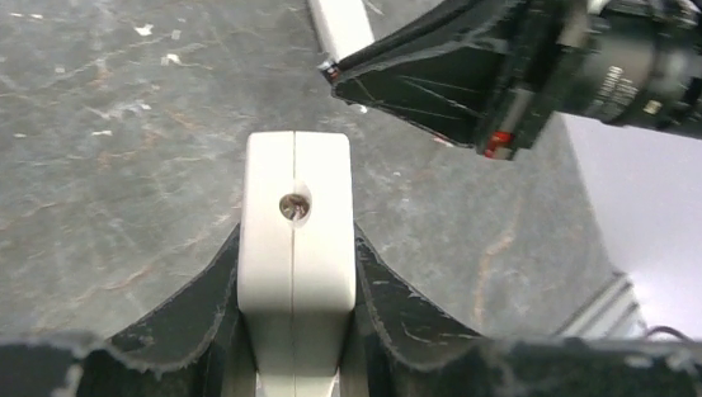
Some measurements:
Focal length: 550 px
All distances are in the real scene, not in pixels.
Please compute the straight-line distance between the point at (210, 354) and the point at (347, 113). 15.8 inches
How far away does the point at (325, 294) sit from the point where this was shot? The camera is 3.7 inches from the point at (325, 294).
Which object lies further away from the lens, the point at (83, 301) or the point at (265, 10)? It would be the point at (265, 10).
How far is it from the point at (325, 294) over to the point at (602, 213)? approx 31.2 inches
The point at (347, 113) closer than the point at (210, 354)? no
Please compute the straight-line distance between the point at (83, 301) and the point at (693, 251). 29.3 inches
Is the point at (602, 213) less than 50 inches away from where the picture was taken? yes
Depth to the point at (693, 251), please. Approximately 29.4 inches.
